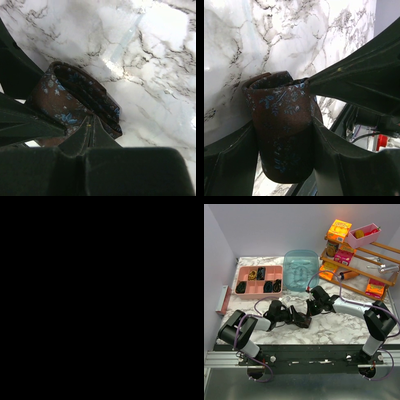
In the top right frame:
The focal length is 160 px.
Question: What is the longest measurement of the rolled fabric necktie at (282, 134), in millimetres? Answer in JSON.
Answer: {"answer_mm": 93}

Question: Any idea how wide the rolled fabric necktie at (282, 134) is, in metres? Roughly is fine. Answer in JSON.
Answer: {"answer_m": 0.04}

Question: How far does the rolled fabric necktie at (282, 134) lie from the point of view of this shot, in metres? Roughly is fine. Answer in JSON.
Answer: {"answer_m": 0.11}

